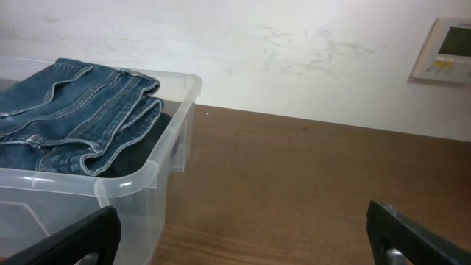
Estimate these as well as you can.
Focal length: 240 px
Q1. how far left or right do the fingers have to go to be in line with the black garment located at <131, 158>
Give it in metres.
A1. left 0.111m

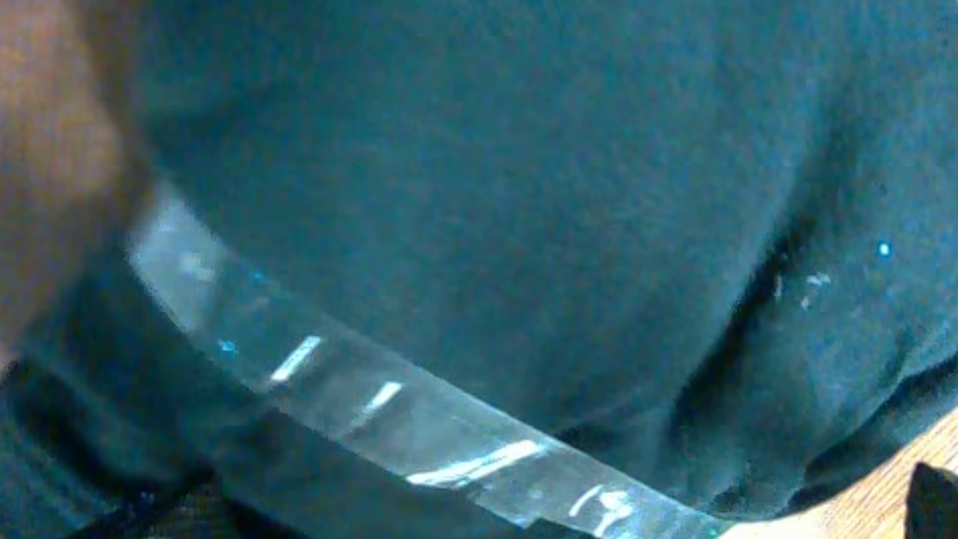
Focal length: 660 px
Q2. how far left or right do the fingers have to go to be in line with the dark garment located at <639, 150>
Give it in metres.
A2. right 0.011m

